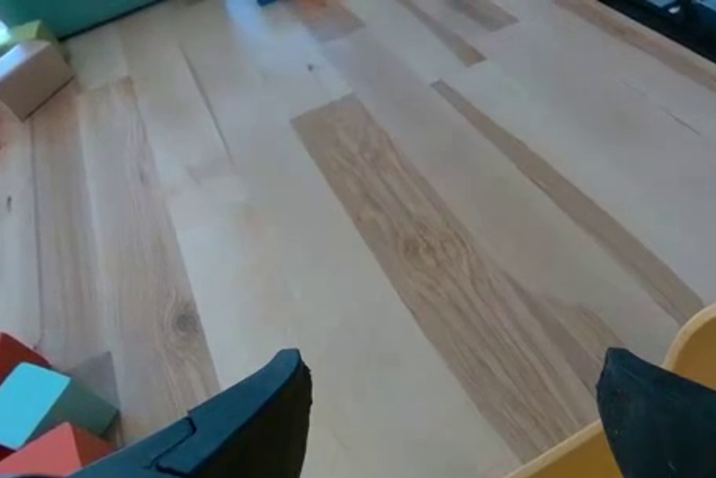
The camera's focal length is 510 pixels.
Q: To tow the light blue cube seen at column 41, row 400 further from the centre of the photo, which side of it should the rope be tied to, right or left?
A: left
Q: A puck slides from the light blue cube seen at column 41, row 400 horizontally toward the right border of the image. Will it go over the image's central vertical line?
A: yes
